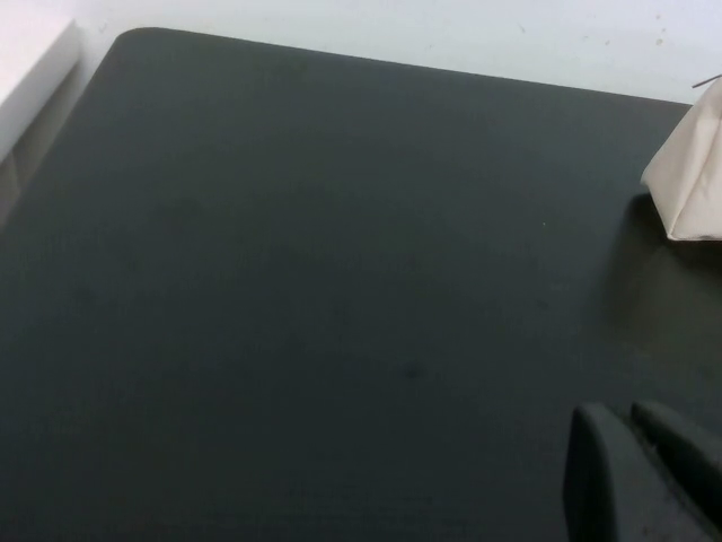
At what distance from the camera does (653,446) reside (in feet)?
0.31

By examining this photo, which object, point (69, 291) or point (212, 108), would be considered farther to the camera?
point (212, 108)

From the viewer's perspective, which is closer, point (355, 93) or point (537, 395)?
point (537, 395)

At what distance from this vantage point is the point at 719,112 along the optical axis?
355mm

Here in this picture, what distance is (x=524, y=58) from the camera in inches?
21.33

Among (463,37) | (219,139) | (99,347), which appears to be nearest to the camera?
(99,347)

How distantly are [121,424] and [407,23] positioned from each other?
1.297ft

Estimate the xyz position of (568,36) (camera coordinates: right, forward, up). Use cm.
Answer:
(16.4, 53.7, 19.4)

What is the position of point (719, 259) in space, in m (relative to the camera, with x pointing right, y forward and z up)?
(0.206, 0.393, 0.015)

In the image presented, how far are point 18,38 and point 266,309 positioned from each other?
0.26 m

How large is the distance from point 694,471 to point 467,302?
0.23 m

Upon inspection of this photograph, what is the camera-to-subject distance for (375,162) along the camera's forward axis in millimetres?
386

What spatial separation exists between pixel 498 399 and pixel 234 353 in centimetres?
10.6

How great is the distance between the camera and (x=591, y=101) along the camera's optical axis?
518 millimetres

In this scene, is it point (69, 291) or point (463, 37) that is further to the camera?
point (463, 37)

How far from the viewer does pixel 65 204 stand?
0.992 feet

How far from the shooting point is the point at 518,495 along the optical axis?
0.802ft

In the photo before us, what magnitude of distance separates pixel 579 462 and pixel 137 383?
0.578 feet

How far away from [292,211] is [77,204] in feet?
0.32

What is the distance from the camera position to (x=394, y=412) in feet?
0.85

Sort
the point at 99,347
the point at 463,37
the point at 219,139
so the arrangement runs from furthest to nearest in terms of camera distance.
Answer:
1. the point at 463,37
2. the point at 219,139
3. the point at 99,347

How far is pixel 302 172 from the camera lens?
362 mm

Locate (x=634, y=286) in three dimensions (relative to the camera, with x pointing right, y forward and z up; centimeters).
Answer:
(14.3, 35.5, 0.0)
